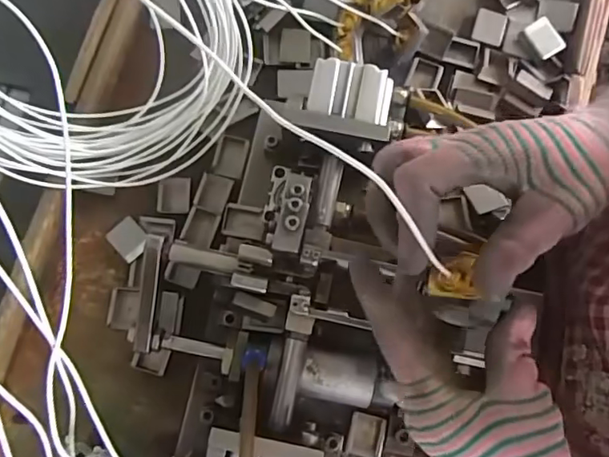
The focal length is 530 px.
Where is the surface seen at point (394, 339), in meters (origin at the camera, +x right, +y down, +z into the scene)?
(0.046, 0.057, 0.272)

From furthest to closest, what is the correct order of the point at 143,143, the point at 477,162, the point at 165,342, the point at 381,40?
the point at 381,40 → the point at 143,143 → the point at 165,342 → the point at 477,162

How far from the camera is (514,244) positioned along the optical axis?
260 mm

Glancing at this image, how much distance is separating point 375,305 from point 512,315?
72 millimetres

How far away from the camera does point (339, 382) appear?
0.376 metres

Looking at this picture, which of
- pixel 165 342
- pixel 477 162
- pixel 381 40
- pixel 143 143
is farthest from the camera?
pixel 381 40

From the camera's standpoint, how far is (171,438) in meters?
0.415

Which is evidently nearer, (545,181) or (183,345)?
(545,181)

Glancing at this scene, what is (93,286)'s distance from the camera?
0.435m

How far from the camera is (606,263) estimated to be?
1.013ft

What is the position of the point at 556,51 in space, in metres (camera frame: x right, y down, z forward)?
(0.216, -0.151, 0.457)

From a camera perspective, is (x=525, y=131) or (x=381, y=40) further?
(x=381, y=40)

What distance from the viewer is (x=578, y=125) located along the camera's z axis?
0.899ft

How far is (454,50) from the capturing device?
471mm

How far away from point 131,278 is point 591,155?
0.332m

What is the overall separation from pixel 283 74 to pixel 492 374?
30.1 cm

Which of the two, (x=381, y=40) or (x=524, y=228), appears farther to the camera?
(x=381, y=40)

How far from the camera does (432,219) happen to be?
258 millimetres

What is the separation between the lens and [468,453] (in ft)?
0.837

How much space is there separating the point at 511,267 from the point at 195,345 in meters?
0.233

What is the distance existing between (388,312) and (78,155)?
0.927 ft

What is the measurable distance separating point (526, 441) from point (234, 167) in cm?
30.2

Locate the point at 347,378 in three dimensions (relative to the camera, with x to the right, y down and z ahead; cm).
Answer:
(3.0, 10.6, 37.8)
